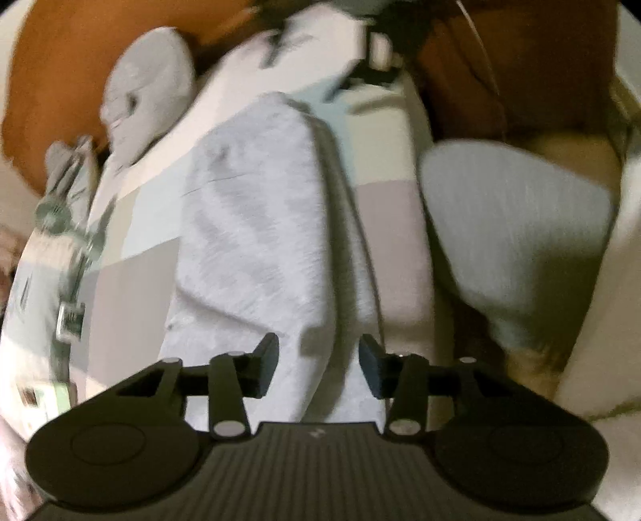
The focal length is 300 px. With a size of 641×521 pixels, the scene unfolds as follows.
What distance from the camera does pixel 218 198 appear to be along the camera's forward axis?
309 millimetres

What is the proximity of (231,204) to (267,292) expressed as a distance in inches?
4.36

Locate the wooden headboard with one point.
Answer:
(60, 80)

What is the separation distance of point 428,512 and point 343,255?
202 millimetres

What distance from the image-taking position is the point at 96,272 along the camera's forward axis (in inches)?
21.54

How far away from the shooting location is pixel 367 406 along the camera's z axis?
187 mm

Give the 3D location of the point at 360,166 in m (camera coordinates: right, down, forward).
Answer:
(0.039, -0.094, 0.257)

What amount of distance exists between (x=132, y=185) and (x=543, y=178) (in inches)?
28.66

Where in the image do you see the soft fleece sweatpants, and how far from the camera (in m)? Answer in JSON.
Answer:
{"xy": [257, 225], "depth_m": 0.282}

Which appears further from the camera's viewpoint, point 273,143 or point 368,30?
point 273,143

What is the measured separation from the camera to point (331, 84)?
0.998 ft

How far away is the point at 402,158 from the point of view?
0.782 feet

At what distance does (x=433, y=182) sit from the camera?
0.767 ft

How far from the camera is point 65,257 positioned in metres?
0.570

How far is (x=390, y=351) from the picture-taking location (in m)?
0.198

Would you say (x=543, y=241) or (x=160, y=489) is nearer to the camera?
(x=160, y=489)

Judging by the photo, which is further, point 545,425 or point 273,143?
point 273,143

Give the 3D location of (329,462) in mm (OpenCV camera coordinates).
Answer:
(2, 38, 50)

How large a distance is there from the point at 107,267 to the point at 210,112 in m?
0.379
